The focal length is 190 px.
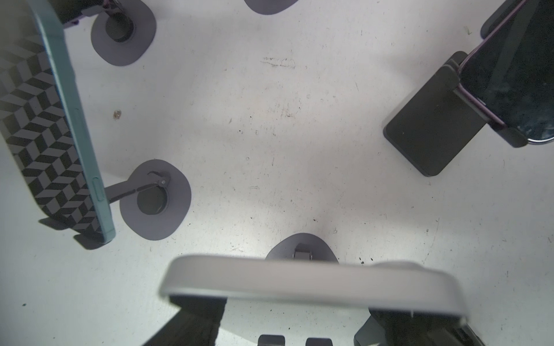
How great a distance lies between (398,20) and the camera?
22.9cm

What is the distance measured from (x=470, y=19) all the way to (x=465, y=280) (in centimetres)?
27.2

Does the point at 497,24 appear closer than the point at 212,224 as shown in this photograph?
Yes

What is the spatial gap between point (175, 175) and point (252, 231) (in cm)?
11.4

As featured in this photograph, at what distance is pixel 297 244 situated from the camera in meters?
0.216

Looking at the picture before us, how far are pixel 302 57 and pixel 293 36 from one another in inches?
1.15

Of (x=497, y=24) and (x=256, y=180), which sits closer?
(x=497, y=24)

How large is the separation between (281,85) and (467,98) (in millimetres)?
175

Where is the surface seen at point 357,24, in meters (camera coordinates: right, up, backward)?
(0.082, 0.174, -0.232)

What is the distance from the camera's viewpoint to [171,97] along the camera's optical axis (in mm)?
245

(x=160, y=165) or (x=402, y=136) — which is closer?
(x=402, y=136)

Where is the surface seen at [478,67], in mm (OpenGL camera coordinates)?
(128, 71, -130)

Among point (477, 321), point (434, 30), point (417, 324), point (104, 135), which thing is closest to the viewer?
point (417, 324)

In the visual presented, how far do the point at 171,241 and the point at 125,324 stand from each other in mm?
106

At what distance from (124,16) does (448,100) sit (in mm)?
400

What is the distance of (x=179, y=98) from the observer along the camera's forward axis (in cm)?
24.4

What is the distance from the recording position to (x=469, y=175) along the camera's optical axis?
0.683ft

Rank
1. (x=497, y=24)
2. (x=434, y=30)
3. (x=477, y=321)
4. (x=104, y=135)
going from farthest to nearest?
(x=104, y=135)
(x=434, y=30)
(x=477, y=321)
(x=497, y=24)

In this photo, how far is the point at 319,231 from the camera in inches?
8.53

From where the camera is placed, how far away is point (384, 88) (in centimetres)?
22.3

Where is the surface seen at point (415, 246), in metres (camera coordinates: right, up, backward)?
(0.135, -0.067, -0.207)

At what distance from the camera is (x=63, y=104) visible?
106 millimetres

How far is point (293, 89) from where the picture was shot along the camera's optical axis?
0.232m
